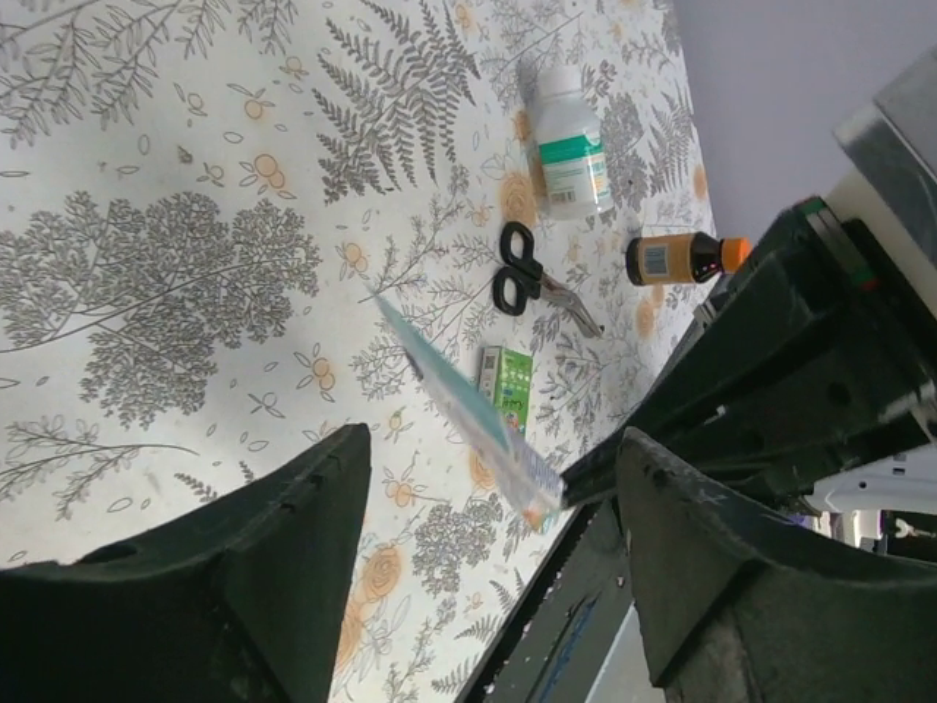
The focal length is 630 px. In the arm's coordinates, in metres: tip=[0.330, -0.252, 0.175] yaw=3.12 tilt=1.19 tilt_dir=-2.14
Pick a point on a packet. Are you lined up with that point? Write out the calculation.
Packet: at (460, 400)
Where the gripper would land if lowered vertically: (163, 414)
Gap right in the picture ≈ 0.021 m
Gap up in the picture ≈ 0.007 m
Picture right, in the arm's axes = (cos(yaw), sin(yaw)) = (cos(3.12), sin(3.12)) = (-1.000, 0.022)
Picture up, in the arm's axes = (-sin(yaw), cos(yaw)) = (-0.022, -1.000)
Move = gap right × picture right + gap up × picture up = 0.021 × (-1.000, 0.022) + 0.007 × (-0.022, -1.000) = (-0.021, -0.007) m
Target = tip + move = (0.330, -0.252) + (-0.021, -0.007) = (0.309, -0.259) m
Length of the move = √((-0.021)² + (-0.007)²) = 0.022 m
Lined up (within 0.02 m)? 0.022 ≥ 0.02, so no
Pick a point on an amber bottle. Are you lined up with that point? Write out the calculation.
Amber bottle: at (672, 259)
Where the gripper would land if lowered vertically: (163, 414)
Gap right in the picture ≈ 0.406 m
Gap up in the picture ≈ 0.122 m
Picture right, in the arm's axes = (cos(yaw), sin(yaw)) = (cos(3.12), sin(3.12)) = (-1.000, 0.022)
Picture up, in the arm's axes = (-sin(yaw), cos(yaw)) = (-0.022, -1.000)
Move = gap right × picture right + gap up × picture up = 0.406 × (-1.000, 0.022) + 0.122 × (-0.022, -1.000) = (-0.409, -0.113) m
Target = tip + move = (0.330, -0.252) + (-0.409, -0.113) = (-0.079, -0.365) m
Length of the move = √((-0.409)² + (-0.113)²) = 0.424 m
Lined up (within 0.02 m)? 0.424 ≥ 0.02, so no
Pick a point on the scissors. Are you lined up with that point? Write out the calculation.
Scissors: at (533, 280)
Where the gripper would land if lowered vertically: (163, 414)
Gap right in the picture ≈ 0.248 m
Gap up in the picture ≈ 0.086 m
Picture right, in the arm's axes = (cos(yaw), sin(yaw)) = (cos(3.12), sin(3.12)) = (-1.000, 0.022)
Picture up, in the arm's axes = (-sin(yaw), cos(yaw)) = (-0.022, -1.000)
Move = gap right × picture right + gap up × picture up = 0.248 × (-1.000, 0.022) + 0.086 × (-0.022, -1.000) = (-0.250, -0.081) m
Target = tip + move = (0.330, -0.252) + (-0.250, -0.081) = (0.080, -0.333) m
Length of the move = √((-0.250)² + (-0.081)²) = 0.263 m
Lined up (within 0.02 m)? 0.263 ≥ 0.02, so no
